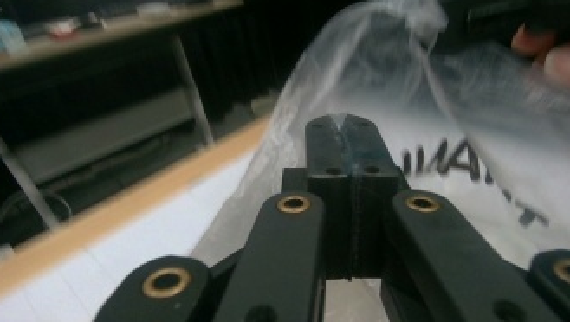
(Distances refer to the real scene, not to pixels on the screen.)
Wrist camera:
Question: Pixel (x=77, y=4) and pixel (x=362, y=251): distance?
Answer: 166 centimeters

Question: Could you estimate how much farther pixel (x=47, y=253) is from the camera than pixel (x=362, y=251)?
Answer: 33 centimeters

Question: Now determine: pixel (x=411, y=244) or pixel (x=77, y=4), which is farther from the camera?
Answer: Pixel (x=77, y=4)

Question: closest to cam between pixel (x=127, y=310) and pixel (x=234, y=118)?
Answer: Pixel (x=127, y=310)

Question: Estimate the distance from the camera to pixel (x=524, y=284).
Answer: 5 centimeters

